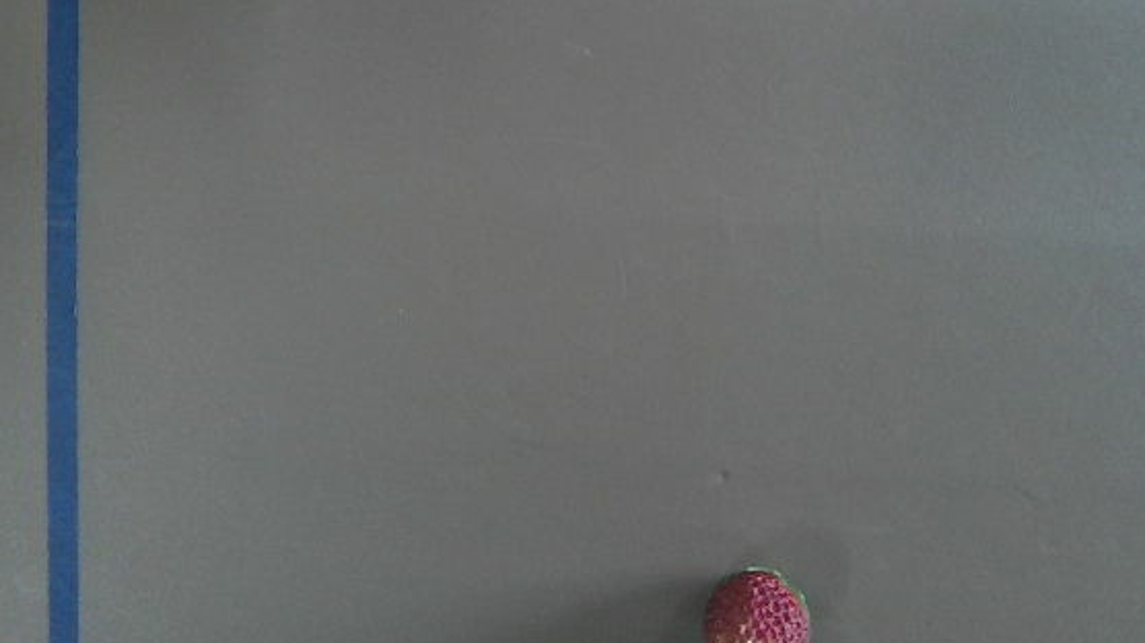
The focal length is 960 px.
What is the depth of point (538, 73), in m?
0.281
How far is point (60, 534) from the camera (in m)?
0.301
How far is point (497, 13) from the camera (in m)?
0.280
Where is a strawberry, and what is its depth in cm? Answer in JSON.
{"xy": [756, 617], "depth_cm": 26.8}
